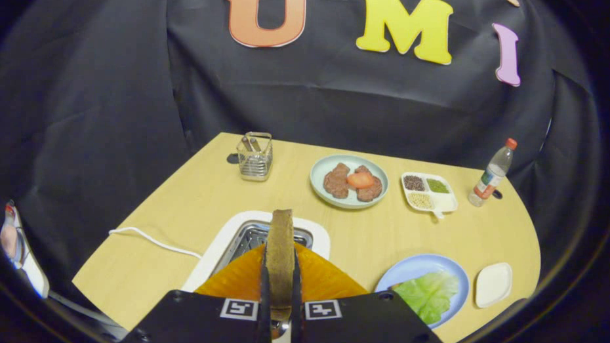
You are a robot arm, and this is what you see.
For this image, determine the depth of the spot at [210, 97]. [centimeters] Around 71.4 centimeters.
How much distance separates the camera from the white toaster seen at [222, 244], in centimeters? Around 19.5 centimeters.
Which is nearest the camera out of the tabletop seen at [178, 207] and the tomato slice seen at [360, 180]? The tabletop.
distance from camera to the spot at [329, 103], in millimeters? Around 690 millimeters.
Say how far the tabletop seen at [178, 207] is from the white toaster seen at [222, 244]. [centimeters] Around 28.3 centimeters.
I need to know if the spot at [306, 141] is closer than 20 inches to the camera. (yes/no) No.
